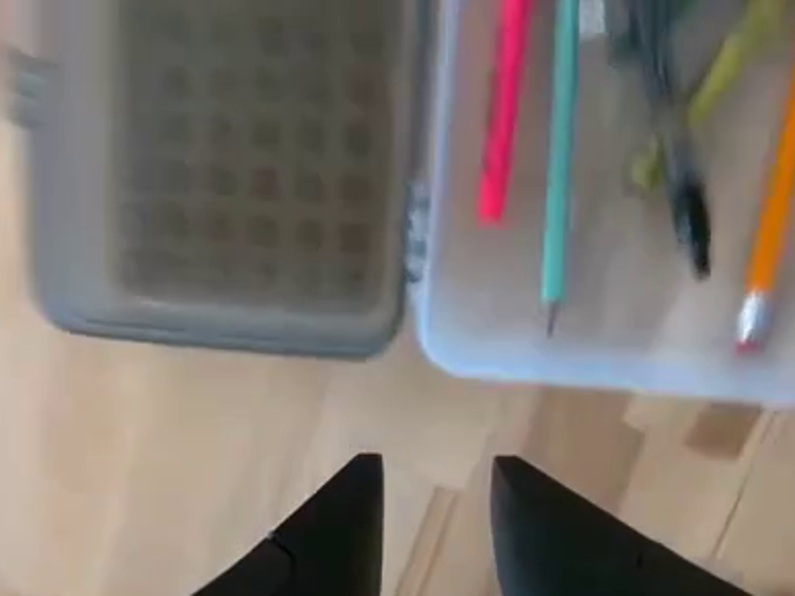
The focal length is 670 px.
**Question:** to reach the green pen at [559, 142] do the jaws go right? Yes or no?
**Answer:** Yes

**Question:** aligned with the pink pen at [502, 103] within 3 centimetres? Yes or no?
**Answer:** No

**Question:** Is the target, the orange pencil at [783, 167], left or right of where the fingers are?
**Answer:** Right

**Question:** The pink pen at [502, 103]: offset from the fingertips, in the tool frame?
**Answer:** Right by 3 centimetres, up by 6 centimetres, forward by 14 centimetres

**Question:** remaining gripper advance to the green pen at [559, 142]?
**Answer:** 14 centimetres

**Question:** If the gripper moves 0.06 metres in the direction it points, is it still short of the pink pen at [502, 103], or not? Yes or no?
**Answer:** Yes

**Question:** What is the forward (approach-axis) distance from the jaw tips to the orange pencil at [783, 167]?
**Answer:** 13 centimetres

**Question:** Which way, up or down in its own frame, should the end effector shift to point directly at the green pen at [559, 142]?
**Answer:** Up

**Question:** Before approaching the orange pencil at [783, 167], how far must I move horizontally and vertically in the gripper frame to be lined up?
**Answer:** Right by 12 centimetres, up by 5 centimetres

